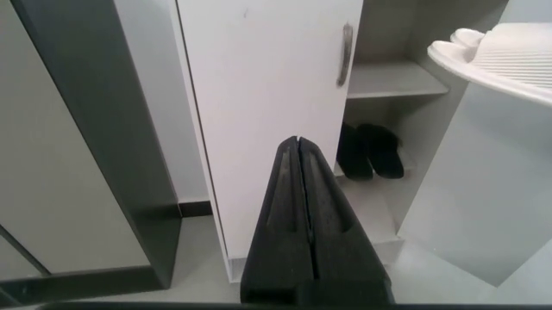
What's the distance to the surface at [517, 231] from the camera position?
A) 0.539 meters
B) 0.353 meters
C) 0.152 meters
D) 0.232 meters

A

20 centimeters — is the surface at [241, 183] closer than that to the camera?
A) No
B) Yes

A

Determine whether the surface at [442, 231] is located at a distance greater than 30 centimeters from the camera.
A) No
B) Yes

B

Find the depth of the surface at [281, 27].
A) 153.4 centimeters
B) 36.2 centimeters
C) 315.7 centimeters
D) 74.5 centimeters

B

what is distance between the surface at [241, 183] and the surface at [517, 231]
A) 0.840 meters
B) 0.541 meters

B

